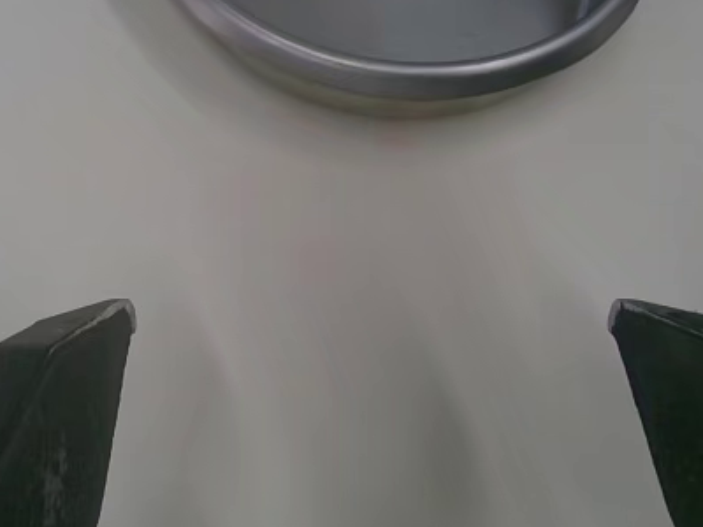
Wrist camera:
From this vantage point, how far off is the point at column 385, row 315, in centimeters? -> 13.7 cm
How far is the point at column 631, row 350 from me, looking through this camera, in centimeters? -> 9.8 cm
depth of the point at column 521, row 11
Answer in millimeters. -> 162 mm
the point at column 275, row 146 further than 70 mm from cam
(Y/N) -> Y
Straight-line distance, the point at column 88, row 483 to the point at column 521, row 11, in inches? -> 5.4 in
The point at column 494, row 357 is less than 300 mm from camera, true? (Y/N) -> Y
